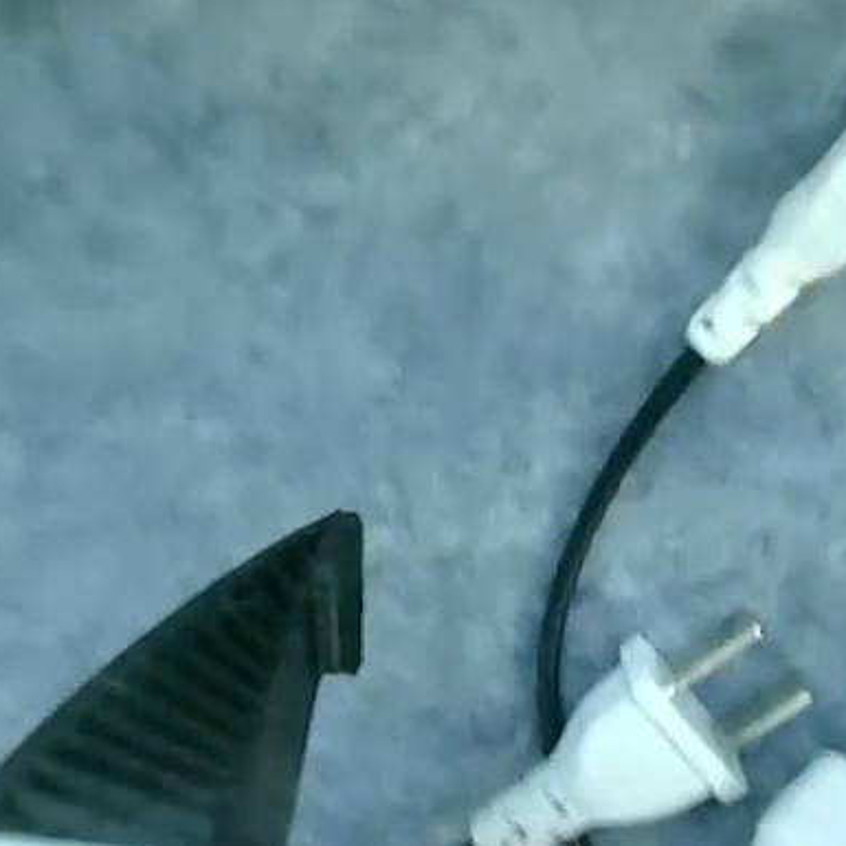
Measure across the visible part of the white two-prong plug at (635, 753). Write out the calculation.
True size ≈ 2.2 cm
Edge pixels: (611, 675), (657, 820)
Size in pixels = √((657 − 611)² + (820 − 675)²) = 152 px
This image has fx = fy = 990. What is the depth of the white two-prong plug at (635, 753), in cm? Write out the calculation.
Distance = focal length × true size / size in pixels = 990 × 2.2 / 152 = 14.3 cm
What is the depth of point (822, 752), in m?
0.150
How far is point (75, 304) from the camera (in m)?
0.157
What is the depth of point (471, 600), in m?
0.156
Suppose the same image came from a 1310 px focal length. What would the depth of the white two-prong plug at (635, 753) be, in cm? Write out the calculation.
Distance = focal length × true size / size in pixels = 1310 × 2.2 / 152 = 19.0 cm
